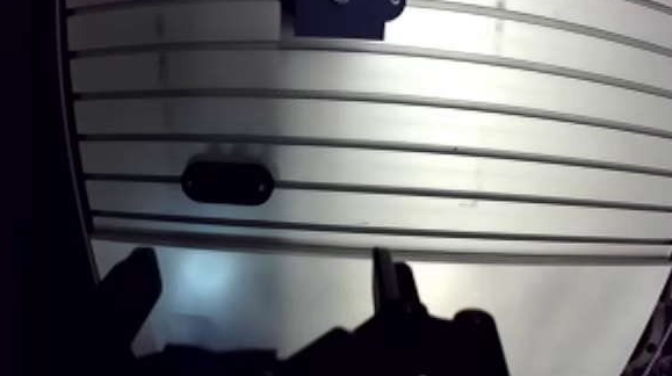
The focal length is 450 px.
estimated depth of the surface at <251, 66> (millimeters): 434
the surface at <576, 127> depth from viewpoint (millimeters): 441
distance the surface at <251, 66> to the surface at <261, 82> (millimeters): 20
straight-line distance the surface at <167, 239> to the surface at <481, 222> (millimeters): 373
